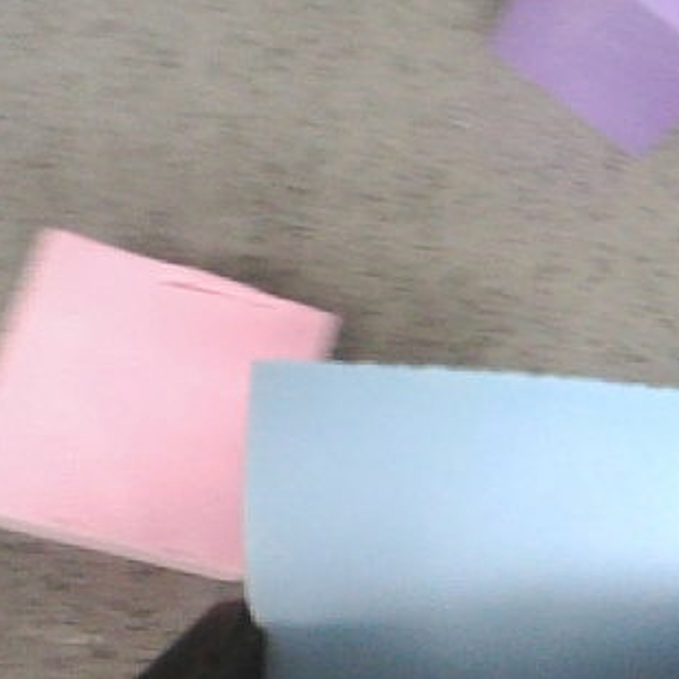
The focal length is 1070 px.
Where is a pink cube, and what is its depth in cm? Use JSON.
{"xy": [102, 431], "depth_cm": 22.0}
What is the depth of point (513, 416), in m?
0.109
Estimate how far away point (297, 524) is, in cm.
10.8
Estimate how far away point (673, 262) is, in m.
0.336
